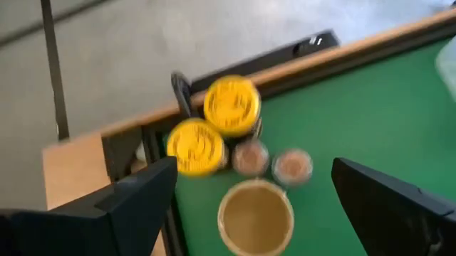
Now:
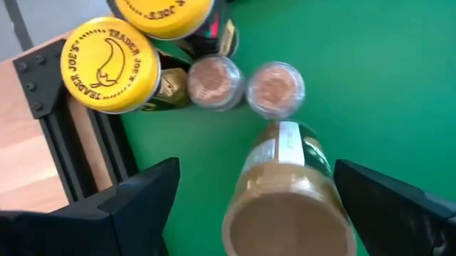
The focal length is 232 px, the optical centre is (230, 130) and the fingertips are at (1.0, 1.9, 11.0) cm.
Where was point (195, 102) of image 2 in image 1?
[237, 170]
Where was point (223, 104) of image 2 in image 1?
[256, 173]
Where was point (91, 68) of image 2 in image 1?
[185, 150]
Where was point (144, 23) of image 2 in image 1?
[220, 127]
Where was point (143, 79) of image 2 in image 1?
[215, 158]
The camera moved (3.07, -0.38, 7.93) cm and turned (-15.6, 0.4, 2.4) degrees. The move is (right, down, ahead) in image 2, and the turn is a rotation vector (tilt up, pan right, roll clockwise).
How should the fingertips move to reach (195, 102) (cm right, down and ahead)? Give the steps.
Same point in image 1: (237, 170)
Lens distortion: small
Without the rotation = (237, 170) rotated by (15.6, -0.4, -2.4) degrees = (236, 106)
Shift in x = 236 - 195 = 41 px
Pixels from centre = 236 - 230 = 6 px
Depth = (focal length * move right - pixels from centre * move ahead) / shift = (232 * 3.07 - 6 * 7.93) / 41 = (712.24 - 47.58) / 41 = 664.66 / 41 = 16.2 cm
Right of the camera = (x - centre x) * depth / focal length = (195 - 230) * 16.2 / 232 = -2.4 cm
Down from the camera = (y - centre y) * depth / focal length = (102 - 130) * 16.2 / 232 = -2.0 cm
From the fingertips = (right, down, depth) - fingertips = (-2.4, -2.0, 16.2) - (1.0, 1.9, 11.0) = (-3.4, -3.9, 5.2) cm
Between the fingers? no
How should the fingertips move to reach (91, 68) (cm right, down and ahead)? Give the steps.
Same point in image 1: (185, 150)
Lens distortion: small
Without the rotation = (185, 150) rotated by (15.6, -0.4, -2.4) degrees = (182, 88)
Shift in x = 182 - 91 = 91 px
Pixels from centre = 182 - 230 = -48 px
Depth = (focal length * move right - pixels from centre * move ahead) / shift = (232 * 3.07 - (-48) * 7.93) / 91 = (712.24 - (-380.64)) / 91 = 1092.88 / 91 = 12.0 cm
Right of the camera = (x - centre x) * depth / focal length = (91 - 230) * 12.0 / 232 = -7.2 cm
Down from the camera = (y - centre y) * depth / focal length = (68 - 130) * 12.0 / 232 = -3.2 cm
From the fingertips = (right, down, depth) - fingertips = (-7.2, -3.2, 12.0) - (1.0, 1.9, 11.0) = (-8.2, -5.1, 1.0) cm
Between the fingers? no
